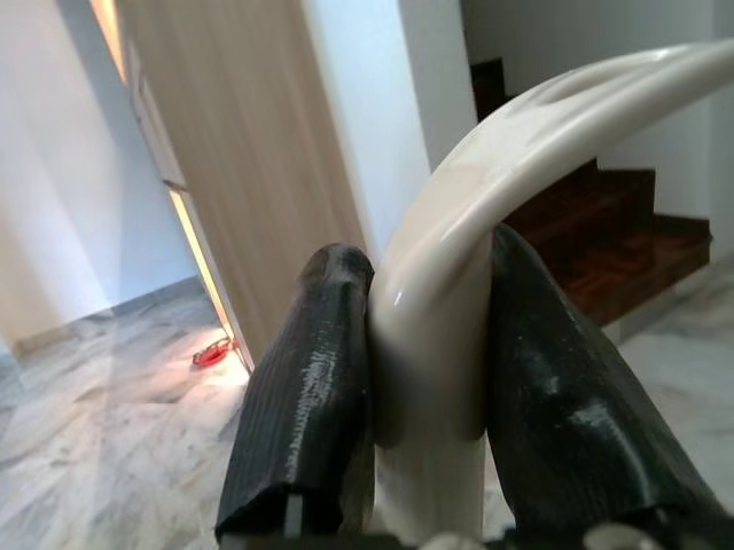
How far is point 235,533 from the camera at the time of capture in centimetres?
8.6

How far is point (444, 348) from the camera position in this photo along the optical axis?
0.066 m

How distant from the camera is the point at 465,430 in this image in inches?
2.90

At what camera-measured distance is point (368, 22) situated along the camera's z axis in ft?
3.376

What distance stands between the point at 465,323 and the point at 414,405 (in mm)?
16

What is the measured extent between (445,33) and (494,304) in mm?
1020

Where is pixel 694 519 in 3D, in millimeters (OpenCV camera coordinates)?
(54, 41, 76)

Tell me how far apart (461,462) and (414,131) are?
3.350ft

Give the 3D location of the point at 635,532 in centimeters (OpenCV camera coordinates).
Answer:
(4.4, 4.3, 7.6)

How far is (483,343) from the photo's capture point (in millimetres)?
68

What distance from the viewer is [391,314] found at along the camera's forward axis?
0.220 feet

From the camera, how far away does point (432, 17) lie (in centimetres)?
94.1

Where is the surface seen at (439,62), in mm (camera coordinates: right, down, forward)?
(150, -430, 964)

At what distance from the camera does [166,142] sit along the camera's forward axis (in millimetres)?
1220

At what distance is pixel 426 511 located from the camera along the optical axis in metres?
0.082
